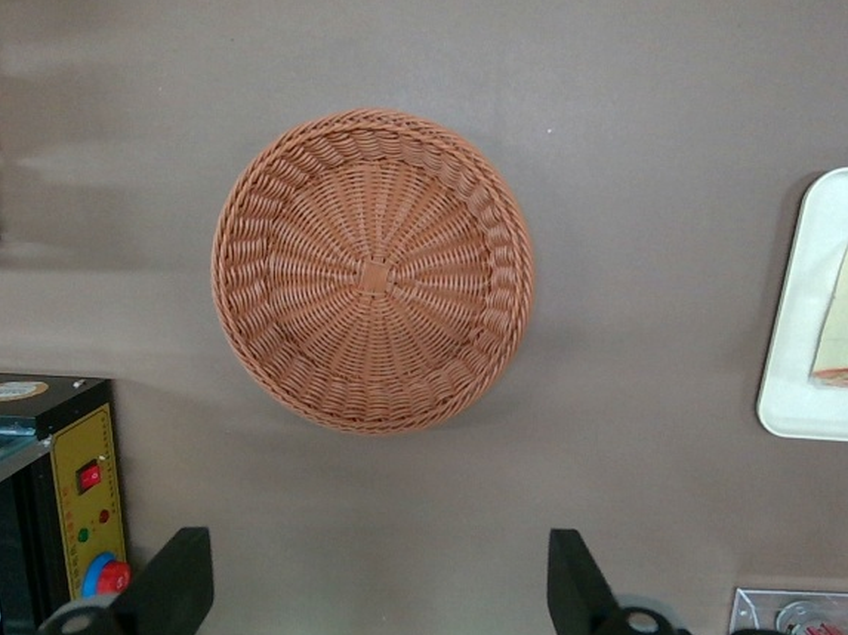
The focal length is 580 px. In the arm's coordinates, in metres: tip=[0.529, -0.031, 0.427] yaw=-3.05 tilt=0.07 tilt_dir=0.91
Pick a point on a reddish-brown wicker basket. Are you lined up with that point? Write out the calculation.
Reddish-brown wicker basket: pixel (372, 250)
Where the gripper would land: (433, 315)
Offset right in the image: about -0.059 m
Offset up in the image: about 0.064 m
Image right, in the arm's axes = (cos(yaw), sin(yaw)) = (cos(-3.05), sin(-3.05)) = (-0.996, -0.091)
Image up, in the arm's axes = (-sin(yaw), cos(yaw)) = (0.091, -0.996)
Move = offset right * image right + offset up * image up = -0.059 * (-0.996, -0.091) + 0.064 * (0.091, -0.996) = (0.065, -0.058) m
Goal = tip + move = (0.529, -0.031) + (0.065, -0.058) = (0.594, -0.089) m
Distance to move = sqrt(0.065^2 + (-0.058)^2) = 0.087 m
Lined up (within 0.02 m)? 0.087 >= 0.02, so no
